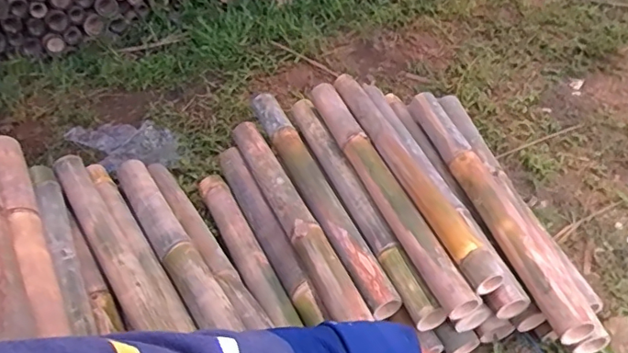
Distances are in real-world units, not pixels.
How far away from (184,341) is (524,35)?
1622 mm

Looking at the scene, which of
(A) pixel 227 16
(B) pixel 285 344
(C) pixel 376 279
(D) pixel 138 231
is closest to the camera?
(B) pixel 285 344

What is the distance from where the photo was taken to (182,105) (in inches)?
57.24

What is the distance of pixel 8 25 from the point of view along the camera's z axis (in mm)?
1577

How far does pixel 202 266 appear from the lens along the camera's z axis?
940mm

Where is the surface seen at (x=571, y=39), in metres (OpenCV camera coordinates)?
(0.791, -0.421, 1.610)

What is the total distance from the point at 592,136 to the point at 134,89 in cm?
124.6

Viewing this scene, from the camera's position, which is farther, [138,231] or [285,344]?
[138,231]

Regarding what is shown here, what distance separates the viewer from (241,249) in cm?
103.3

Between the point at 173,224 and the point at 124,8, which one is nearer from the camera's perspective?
the point at 173,224

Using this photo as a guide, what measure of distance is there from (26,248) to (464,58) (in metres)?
1.24

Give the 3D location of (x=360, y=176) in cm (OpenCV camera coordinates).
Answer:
(9.2, 0.1, 104.2)

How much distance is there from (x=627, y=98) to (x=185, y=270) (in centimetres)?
120.5

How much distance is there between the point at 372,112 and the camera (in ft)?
3.62

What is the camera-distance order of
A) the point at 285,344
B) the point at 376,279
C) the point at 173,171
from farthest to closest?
the point at 173,171 > the point at 376,279 > the point at 285,344

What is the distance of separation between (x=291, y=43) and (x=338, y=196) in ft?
2.48

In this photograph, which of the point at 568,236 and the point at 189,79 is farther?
the point at 189,79

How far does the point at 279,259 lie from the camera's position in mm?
1001

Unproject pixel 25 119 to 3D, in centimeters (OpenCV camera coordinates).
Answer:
(-80.6, -15.8, 146.4)

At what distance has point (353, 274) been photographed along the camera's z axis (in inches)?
36.18

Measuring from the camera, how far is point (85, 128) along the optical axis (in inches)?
53.73

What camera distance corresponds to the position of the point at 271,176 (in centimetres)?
109.5

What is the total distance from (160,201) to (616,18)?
1.54 meters
